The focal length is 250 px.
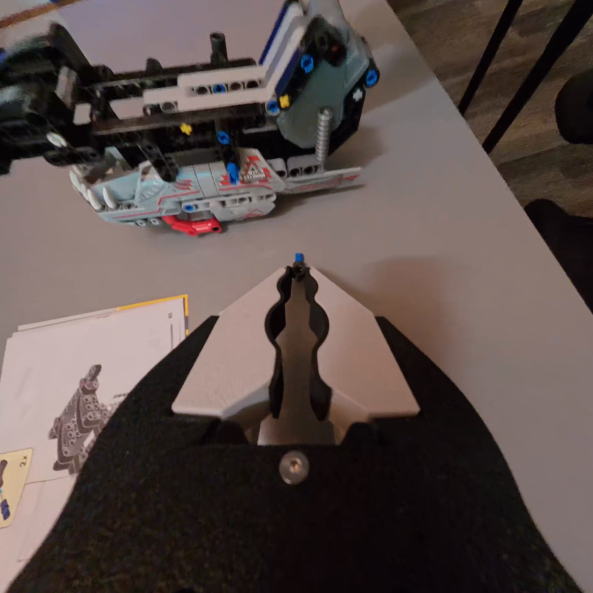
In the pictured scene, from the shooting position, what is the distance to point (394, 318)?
0.478ft

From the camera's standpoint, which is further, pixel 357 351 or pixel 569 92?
pixel 569 92

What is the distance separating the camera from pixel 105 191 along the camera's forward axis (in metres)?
0.13

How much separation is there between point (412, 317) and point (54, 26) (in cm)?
21.7

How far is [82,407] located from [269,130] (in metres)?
0.20

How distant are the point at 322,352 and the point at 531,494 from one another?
5.06 inches

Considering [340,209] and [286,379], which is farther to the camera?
[340,209]

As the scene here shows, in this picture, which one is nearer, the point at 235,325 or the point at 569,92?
the point at 235,325

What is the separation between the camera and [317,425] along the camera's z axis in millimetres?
135

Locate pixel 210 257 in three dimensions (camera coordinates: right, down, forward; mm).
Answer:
(-60, -27, 173)

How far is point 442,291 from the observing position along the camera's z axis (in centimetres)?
14.7

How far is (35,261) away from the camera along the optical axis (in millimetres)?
191

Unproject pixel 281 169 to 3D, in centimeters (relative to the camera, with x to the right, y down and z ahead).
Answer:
(-0.8, -7.2, 14.1)

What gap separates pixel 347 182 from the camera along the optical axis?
168 millimetres

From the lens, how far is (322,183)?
159 millimetres

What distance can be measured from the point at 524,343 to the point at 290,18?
0.615 ft

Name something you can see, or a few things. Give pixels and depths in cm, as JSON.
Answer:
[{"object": "grey table", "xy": [417, 255], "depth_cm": 15.4}, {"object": "blue pin", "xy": [299, 258], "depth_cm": 15.8}, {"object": "part-built lego truck", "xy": [208, 144], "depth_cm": 11.9}]

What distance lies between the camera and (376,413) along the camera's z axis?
64 mm
